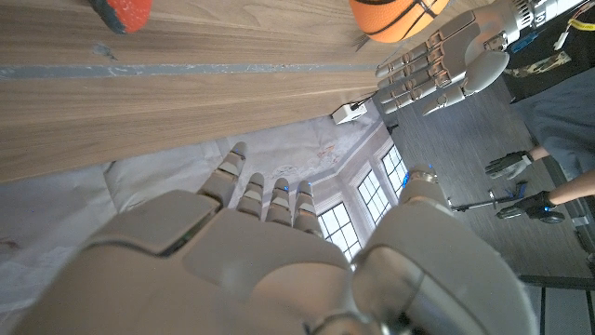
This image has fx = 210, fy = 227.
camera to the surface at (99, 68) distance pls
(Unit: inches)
It's about 9.1 in away.
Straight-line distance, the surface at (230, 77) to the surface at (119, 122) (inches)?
Roughly 7.2 in.
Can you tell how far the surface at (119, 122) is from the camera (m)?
0.325 m, roughly.
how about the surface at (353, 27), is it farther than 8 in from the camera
yes
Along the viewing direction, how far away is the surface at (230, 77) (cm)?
It's roughly 34.8 cm from the lens.
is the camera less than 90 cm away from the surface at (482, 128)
no
